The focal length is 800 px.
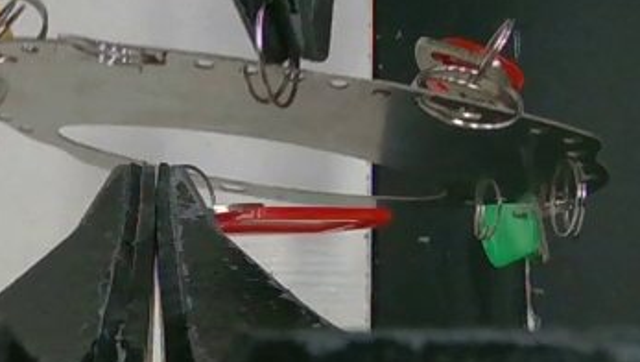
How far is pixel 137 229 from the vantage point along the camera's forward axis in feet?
0.349

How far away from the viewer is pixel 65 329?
0.241 feet

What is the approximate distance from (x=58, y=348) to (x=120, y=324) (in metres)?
0.010

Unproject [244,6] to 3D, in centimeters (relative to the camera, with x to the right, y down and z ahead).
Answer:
(-1.5, -3.4, 15.4)

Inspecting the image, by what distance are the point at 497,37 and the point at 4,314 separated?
0.313 metres

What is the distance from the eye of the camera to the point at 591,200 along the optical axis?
0.356 meters

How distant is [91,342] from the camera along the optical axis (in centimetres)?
7.0

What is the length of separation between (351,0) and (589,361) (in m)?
0.347

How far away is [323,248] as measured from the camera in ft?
1.145

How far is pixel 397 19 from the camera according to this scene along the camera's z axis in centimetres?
36.9

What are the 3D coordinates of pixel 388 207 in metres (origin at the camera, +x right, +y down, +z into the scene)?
(0.027, 0.010, 0.353)

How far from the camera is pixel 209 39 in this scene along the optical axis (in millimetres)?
365

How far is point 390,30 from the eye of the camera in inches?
14.49

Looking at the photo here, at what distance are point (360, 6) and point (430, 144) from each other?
19.6cm

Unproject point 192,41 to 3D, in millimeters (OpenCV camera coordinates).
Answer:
(-59, -64, 365)

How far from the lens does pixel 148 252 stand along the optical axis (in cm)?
10.1
